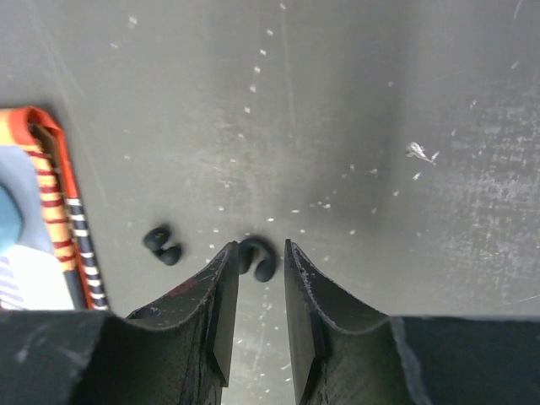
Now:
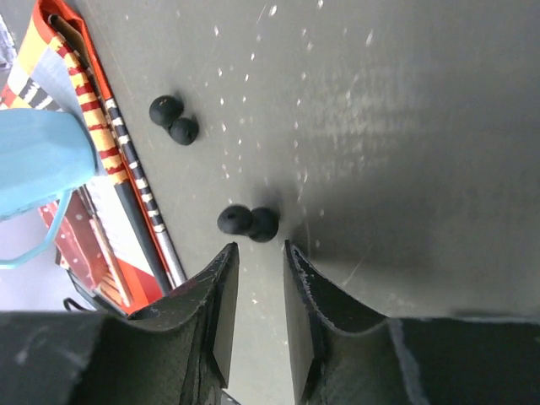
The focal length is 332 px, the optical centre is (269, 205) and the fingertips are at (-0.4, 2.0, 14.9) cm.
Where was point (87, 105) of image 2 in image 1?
[51, 203]
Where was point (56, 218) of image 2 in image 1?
out of view
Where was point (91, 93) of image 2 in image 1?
[57, 192]
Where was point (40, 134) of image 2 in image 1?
out of view
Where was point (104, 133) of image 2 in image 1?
[62, 227]
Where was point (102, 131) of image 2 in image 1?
[61, 225]
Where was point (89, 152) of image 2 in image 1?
[19, 226]
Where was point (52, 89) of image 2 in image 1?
out of view
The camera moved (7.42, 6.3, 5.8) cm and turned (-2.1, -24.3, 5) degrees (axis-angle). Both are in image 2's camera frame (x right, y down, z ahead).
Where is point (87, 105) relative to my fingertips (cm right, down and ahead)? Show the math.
Match in image 1: (51, 203)
Lens distortion: small
With the camera's turn undone = (51, 203) rotated by (2.1, 24.3, -5) degrees = (216, 202)
Parallax in x = 216 − 87 = 129 px
Pixels from centre = 216 − 269 = -53 px
Depth = (focal length × move right − pixels from centre × move ahead) / parallax = (332 × 7.42 − (-53) × 5.8) / 129 = (2463.44 − (-307.4)) / 129 = 2770.84 / 129 = 21.5 cm
Right of the camera ≈ -12.0 cm
Down from the camera ≈ -6.5 cm
Offset = (right, down, depth) − fingertips = (-12.0, -6.5, 21.5) − (-0.4, 2.0, 14.9) = (-11.6, -8.5, 6.6) cm
Between the fingers? no
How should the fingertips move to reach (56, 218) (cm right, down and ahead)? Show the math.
Match in image 1: out of view, so can't triangulate
Estimated depth ≈ 26.3 cm
Right of the camera ≈ -17.2 cm
Down from the camera ≈ 1.1 cm
Offset = (right, down, depth) − fingertips = (-17.2, 1.1, 26.3) − (-0.4, 2.0, 14.9) = (-16.8, -0.9, 11.4) cm
Between the fingers? no
